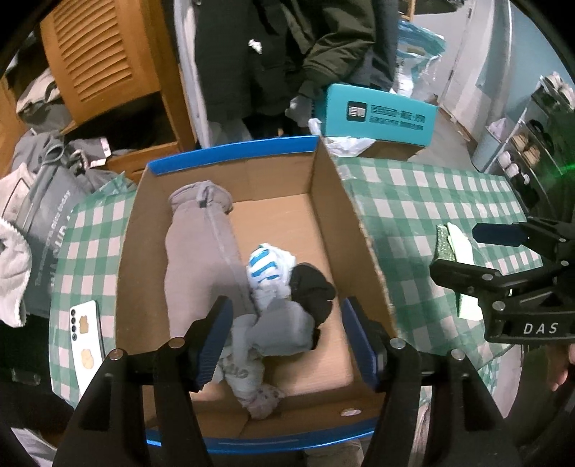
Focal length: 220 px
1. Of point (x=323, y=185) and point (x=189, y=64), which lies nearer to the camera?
Point (x=323, y=185) sits closer.
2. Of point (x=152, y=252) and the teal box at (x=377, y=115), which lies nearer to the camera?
Point (x=152, y=252) sits closer.
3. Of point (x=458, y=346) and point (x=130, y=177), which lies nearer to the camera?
Point (x=458, y=346) sits closer.
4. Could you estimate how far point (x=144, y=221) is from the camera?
Somewhere near 0.218 m.
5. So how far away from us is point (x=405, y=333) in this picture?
About 0.232 m from the camera.
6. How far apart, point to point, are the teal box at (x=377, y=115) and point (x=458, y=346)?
Around 0.518 m, point to point.
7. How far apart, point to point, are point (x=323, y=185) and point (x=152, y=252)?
0.222 m
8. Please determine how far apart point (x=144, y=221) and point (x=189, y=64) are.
Looks like 0.466 m.
